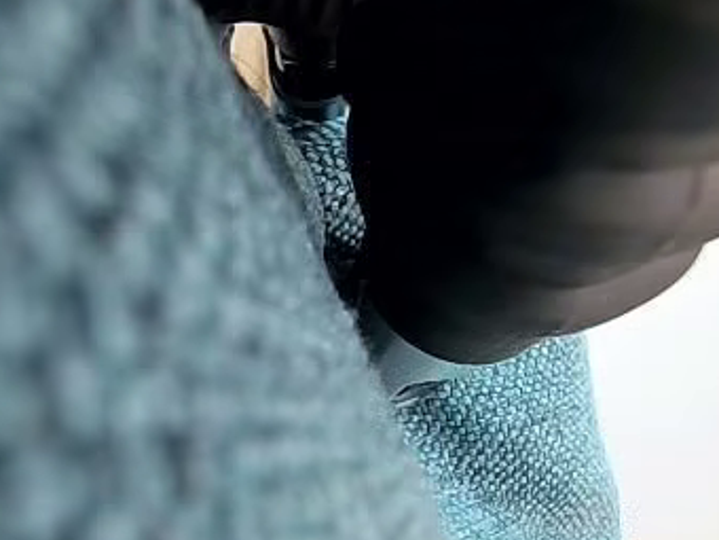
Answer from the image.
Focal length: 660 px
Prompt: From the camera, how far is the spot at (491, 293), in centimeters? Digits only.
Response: 6.9

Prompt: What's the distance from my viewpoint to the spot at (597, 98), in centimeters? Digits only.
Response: 5.1

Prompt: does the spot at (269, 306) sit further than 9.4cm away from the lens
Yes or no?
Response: no

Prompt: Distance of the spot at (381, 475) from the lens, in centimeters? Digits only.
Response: 6.7

